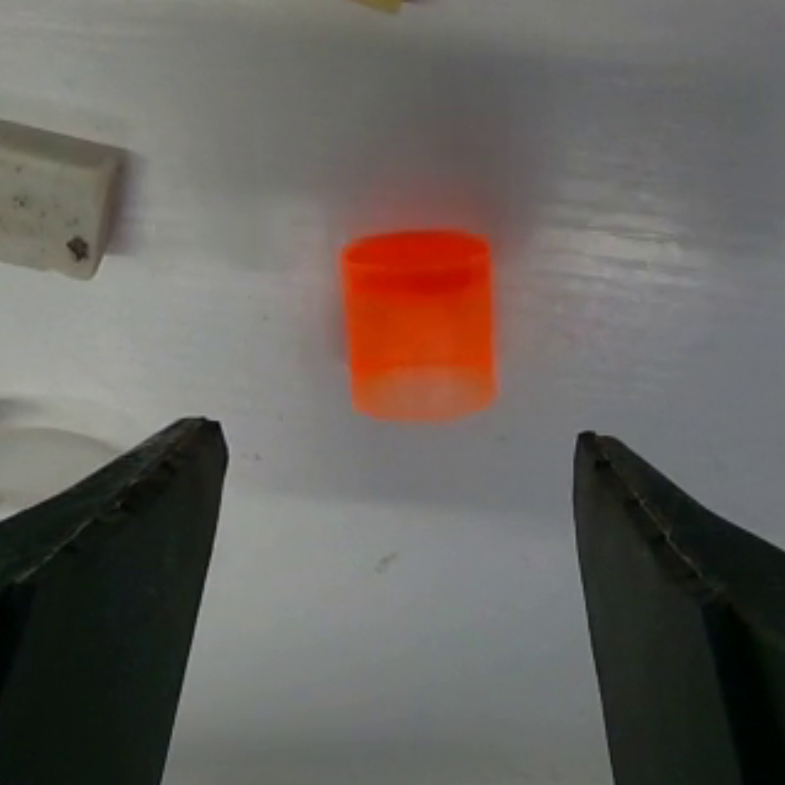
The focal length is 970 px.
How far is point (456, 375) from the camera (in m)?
0.174
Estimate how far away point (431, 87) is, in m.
0.158
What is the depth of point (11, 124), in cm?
15.7
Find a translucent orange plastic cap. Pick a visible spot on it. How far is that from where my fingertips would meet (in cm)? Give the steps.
Where the fingertips would meet: pixel (391, 449), depth ≈ 14.9 cm
Translucent orange plastic cap: pixel (417, 284), depth ≈ 16.3 cm
Ahead = object depth - fingertip depth = 16.3 - 14.9 = 1.4 cm
Right of the fingertips ≈ 0.4 cm
Down from the fingertips ≈ -2.6 cm
Straight-line distance = sqrt(ahead^2 + right^2 + down^2) = sqrt(1.4^2 + 0.4^2 + (-2.6)^2) = 3.0 cm
